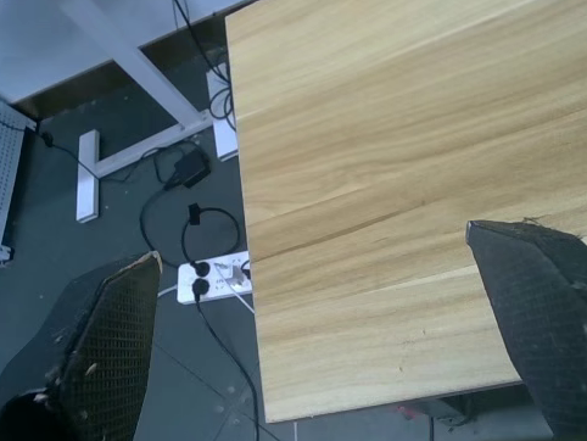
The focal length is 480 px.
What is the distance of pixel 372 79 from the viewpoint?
0.32 meters

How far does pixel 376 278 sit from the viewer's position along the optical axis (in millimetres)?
266

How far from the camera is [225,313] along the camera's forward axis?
99.9cm

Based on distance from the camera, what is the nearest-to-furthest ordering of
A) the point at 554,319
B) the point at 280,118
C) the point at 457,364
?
the point at 554,319 < the point at 457,364 < the point at 280,118

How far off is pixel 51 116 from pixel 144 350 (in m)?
1.59

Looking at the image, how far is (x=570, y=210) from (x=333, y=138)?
0.467ft

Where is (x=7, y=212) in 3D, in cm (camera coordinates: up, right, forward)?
(2.3, -79.8, 131.3)

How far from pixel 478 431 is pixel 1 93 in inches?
58.44

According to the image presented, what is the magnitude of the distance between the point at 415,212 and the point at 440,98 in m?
0.08

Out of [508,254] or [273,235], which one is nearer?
[508,254]

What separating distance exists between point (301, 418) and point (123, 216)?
105.1 centimetres

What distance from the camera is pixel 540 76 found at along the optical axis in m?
0.27

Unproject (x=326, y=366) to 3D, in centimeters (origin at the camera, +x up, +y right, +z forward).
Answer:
(-7.8, 1.8, 25.7)

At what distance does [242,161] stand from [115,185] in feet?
3.32

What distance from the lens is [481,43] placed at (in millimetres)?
296

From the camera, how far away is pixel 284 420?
0.25 metres

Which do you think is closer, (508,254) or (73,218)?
(508,254)

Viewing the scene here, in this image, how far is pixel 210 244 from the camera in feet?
3.51

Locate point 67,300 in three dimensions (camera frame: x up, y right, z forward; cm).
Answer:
(-1.3, -3.7, 7.7)

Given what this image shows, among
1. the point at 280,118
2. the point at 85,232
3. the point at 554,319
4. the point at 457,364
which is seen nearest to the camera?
the point at 554,319

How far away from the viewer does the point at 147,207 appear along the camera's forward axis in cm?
117.9

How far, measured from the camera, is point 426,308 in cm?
24.9
